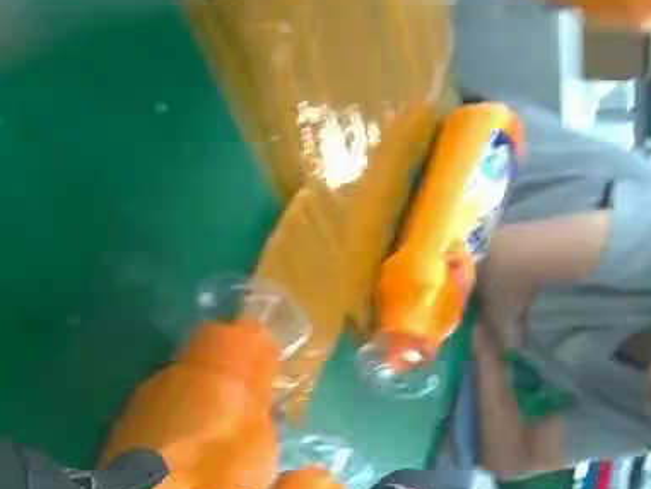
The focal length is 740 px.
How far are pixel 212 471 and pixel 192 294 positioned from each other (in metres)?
0.11

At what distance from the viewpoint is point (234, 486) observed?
327 mm

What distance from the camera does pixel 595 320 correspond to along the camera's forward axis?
0.90 metres

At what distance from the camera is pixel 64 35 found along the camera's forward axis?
30.6 cm

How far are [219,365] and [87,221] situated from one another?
0.300 feet

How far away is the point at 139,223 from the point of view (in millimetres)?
356

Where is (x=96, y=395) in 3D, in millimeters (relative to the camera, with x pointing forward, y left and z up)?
(336, 108, -71)

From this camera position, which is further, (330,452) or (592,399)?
(592,399)

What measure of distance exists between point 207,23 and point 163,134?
0.07m

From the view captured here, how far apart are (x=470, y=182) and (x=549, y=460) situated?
1.827ft

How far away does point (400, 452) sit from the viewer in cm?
74.8

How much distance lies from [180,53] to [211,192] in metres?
0.08

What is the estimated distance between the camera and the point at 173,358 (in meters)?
0.39

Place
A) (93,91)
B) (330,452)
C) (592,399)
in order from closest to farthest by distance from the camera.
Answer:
1. (93,91)
2. (330,452)
3. (592,399)

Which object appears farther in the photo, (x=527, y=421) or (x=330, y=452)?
(x=527, y=421)

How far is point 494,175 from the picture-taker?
68.4cm

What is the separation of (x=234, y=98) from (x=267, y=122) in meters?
0.03

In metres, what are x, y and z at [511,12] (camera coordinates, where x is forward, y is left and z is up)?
(1.346, -0.316, 0.396)

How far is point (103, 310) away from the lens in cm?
33.8

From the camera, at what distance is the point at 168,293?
1.253ft

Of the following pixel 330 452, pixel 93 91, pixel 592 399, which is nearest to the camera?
pixel 93 91

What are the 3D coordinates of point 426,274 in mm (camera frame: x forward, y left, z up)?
(597, -78, -25)

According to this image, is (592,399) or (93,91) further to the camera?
(592,399)
